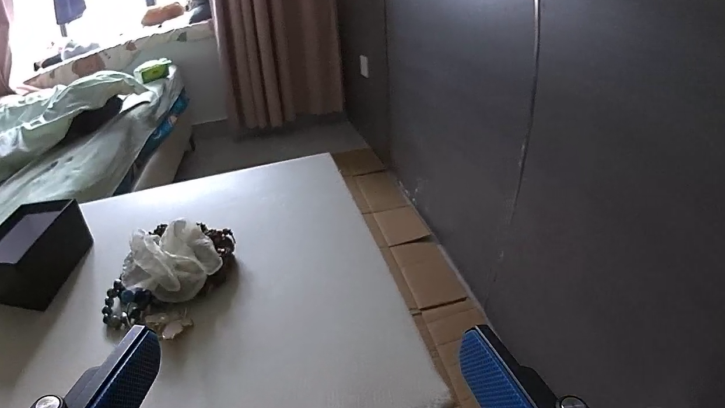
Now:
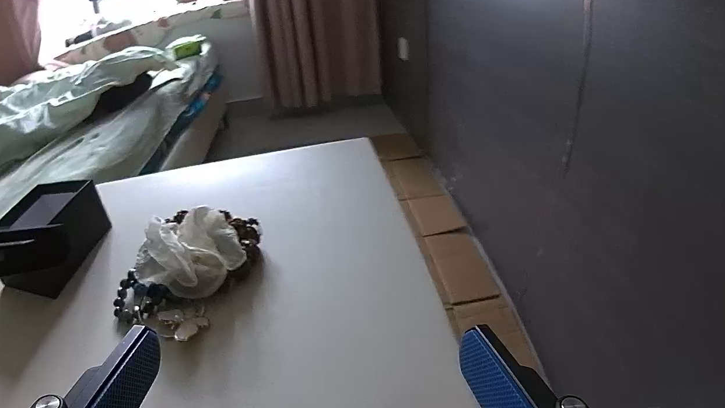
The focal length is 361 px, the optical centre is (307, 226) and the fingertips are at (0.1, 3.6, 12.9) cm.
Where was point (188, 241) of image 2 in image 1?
[170, 251]
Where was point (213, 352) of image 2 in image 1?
[198, 348]
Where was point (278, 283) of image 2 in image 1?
[253, 286]
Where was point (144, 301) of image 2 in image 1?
[131, 307]
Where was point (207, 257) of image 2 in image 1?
[188, 264]
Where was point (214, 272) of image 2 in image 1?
[194, 278]
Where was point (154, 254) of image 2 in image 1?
[140, 263]
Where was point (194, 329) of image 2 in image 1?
[179, 329]
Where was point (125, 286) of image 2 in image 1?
[112, 295]
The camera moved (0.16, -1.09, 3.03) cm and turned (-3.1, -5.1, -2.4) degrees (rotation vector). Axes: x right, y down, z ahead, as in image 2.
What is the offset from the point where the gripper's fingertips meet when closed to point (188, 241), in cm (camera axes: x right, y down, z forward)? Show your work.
Same point in image 1: (170, 251)
Lens distortion: too large to triangulate
Estimated depth: about 25.6 cm
Right of the camera: about -8.8 cm
Down from the camera: about 1.1 cm
Offset = (right, down, depth) - fingertips = (-8.8, 1.1, 25.6) - (0.1, 3.6, 12.9) = (-8.9, -2.5, 12.7) cm
Between the fingers? no
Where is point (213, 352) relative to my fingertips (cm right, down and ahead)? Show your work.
Same point in image 1: (198, 348)
Lens distortion: small
With the camera's turn undone = (198, 348) rotated by (3.1, 5.1, 2.4) degrees = (229, 320)
Shift in y = 320 - 352 = -32 px
Pixels from centre = 320 - 226 = 94 px
Depth = (focal length * move down - pixels from centre * move ahead) / shift = (361 * (-1.09) - 94 * 3.03) / (-32) = (-393.49 - 284.82) / (-32) = -678.31 / (-32) = 21.2 cm
Right of the camera: about -5.9 cm
Down from the camera: about 7.9 cm
Offset = (right, down, depth) - fingertips = (-5.9, 7.9, 21.2) - (0.1, 3.6, 12.9) = (-6.0, 4.3, 8.3) cm
Between the fingers? no
